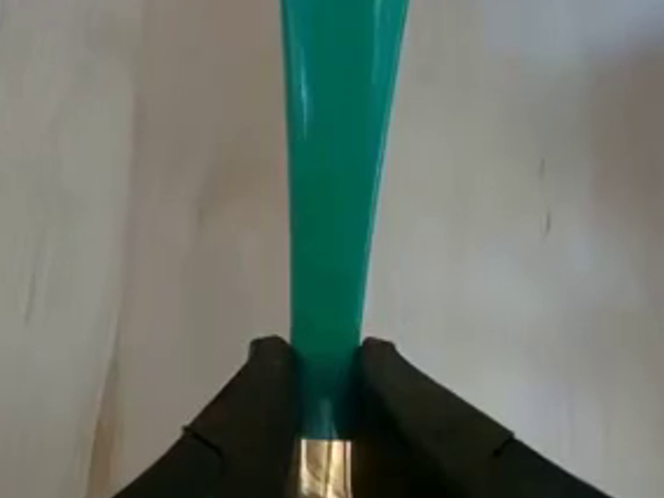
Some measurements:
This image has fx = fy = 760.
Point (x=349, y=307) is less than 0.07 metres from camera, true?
no
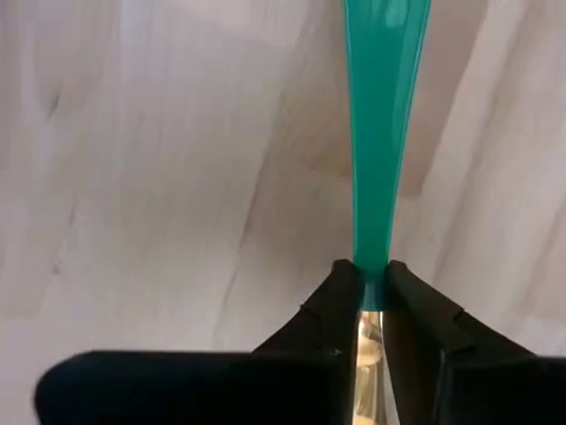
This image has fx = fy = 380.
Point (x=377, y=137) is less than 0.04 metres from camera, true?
no
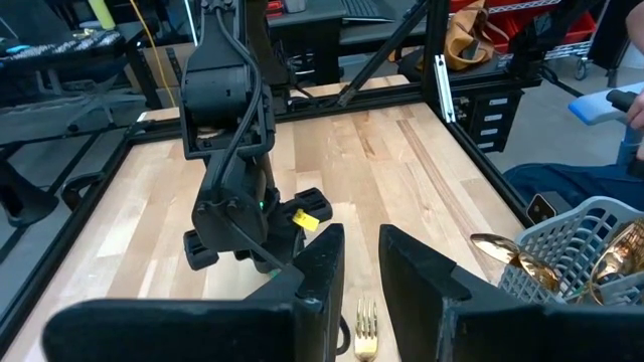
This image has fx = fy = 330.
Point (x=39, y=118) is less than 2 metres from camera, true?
no
